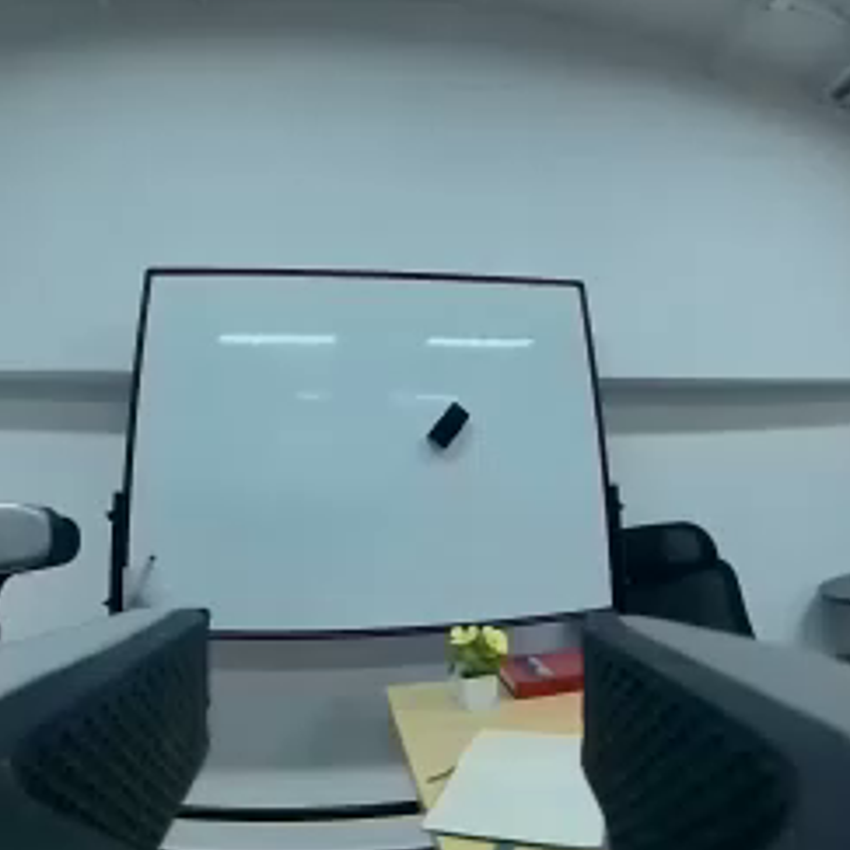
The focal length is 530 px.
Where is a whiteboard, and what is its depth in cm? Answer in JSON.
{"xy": [292, 501], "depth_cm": 121.9}
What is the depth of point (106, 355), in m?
1.436
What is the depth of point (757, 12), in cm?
193.5
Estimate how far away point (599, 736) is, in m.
0.078
